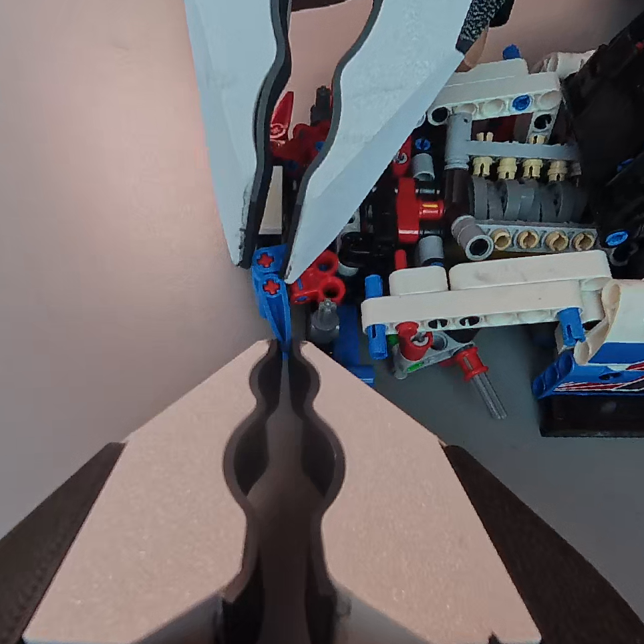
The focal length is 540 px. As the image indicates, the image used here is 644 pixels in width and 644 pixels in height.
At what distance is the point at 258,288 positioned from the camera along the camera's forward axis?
0.487 feet

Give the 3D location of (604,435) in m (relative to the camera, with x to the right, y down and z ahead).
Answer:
(0.085, 0.036, 0.167)

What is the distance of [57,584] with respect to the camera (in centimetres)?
6.4

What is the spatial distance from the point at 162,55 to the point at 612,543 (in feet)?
0.791

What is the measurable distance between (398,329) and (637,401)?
8.3cm

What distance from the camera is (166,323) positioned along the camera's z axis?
173 mm

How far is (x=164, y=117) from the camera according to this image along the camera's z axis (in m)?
0.217

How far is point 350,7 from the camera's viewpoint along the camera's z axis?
0.261 meters

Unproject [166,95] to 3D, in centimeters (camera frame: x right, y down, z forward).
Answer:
(-6.3, -8.6, 22.3)

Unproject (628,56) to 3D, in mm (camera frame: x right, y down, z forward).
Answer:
(76, -64, 153)

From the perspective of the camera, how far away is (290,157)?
0.182 metres

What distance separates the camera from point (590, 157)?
0.157 metres

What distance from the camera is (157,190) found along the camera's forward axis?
20.0 cm

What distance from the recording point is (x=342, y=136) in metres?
0.132
